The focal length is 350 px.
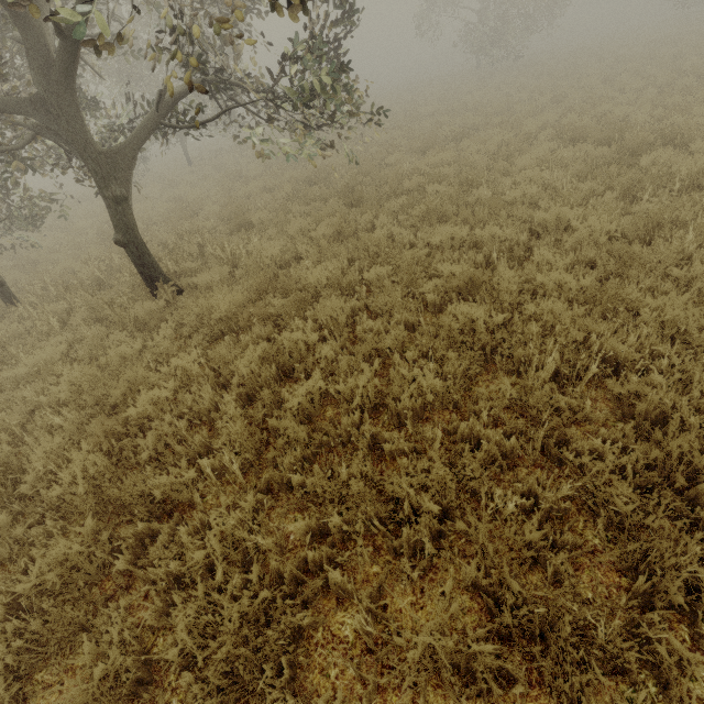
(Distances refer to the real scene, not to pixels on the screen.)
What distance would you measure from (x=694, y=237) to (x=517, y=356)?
337 cm

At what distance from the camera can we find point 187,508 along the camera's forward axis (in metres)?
3.63

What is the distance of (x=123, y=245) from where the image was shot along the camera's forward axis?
20.6 feet

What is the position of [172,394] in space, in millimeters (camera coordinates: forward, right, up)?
(4469, -2283, -538)

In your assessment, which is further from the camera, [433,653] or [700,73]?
[700,73]

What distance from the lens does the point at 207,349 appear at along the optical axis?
18.4 ft

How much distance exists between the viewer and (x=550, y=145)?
8.98 m

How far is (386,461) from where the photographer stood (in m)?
3.56

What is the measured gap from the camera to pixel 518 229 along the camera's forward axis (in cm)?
612

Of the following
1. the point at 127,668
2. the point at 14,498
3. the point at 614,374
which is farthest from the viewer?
the point at 14,498

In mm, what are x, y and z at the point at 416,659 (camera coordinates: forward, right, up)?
(1959, 358, -1711)

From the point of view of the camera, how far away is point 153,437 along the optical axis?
3.82 meters

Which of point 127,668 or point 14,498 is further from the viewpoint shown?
point 14,498

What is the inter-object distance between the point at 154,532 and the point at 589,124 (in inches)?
528

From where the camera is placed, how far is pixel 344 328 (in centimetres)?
493

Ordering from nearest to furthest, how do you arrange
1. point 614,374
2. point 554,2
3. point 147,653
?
1. point 147,653
2. point 614,374
3. point 554,2

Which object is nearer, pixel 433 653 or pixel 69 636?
pixel 433 653

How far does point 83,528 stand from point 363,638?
251 cm

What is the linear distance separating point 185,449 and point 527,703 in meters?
3.49

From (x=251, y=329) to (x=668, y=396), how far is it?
513 cm

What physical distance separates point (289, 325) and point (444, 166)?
6.71m

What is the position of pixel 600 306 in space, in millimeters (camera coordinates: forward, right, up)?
(4160, 2932, 540)
